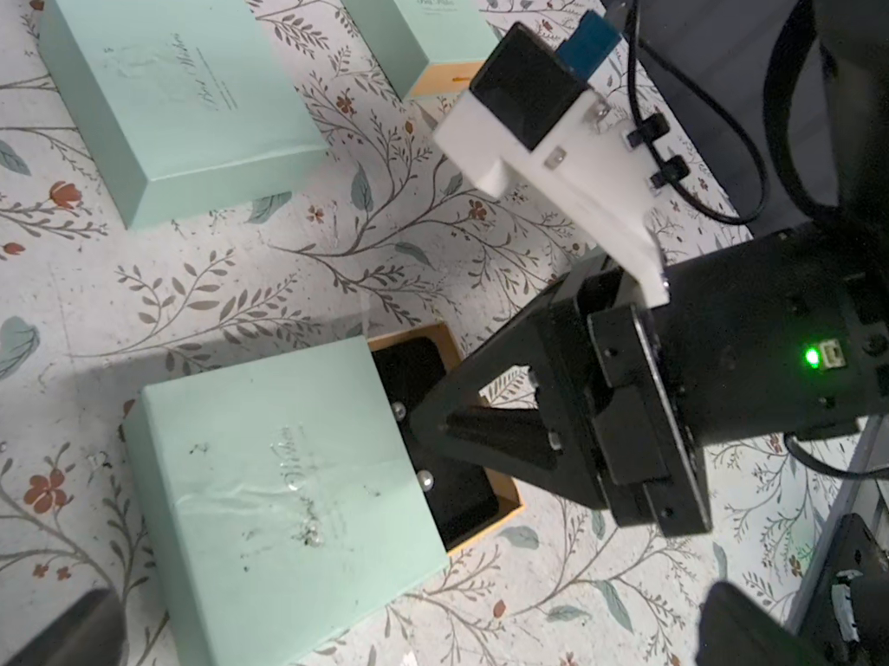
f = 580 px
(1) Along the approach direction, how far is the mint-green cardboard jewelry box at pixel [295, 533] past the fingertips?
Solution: 7.6 cm
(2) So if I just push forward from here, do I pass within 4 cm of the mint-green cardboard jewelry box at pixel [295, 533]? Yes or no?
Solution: no
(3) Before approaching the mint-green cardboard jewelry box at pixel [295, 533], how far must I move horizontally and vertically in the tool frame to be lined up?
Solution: left by 3.7 cm, down by 6.8 cm
